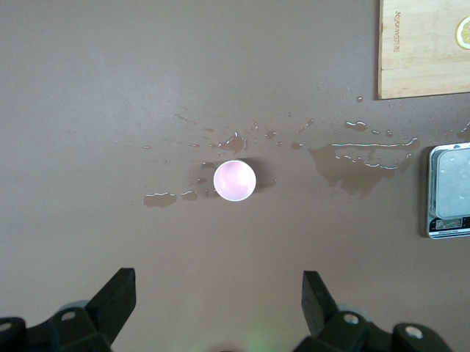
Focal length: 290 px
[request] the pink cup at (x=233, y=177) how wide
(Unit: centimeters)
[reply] I'd estimate 7.7 cm.
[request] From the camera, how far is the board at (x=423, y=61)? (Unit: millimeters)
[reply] I'd say 538 mm.
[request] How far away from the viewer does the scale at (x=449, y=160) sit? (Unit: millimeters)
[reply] About 554 mm from the camera.
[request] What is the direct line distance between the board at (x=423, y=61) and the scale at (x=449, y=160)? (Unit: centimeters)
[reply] That's roughly 19.9 cm.
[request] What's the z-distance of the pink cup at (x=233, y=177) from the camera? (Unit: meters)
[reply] 0.555 m.
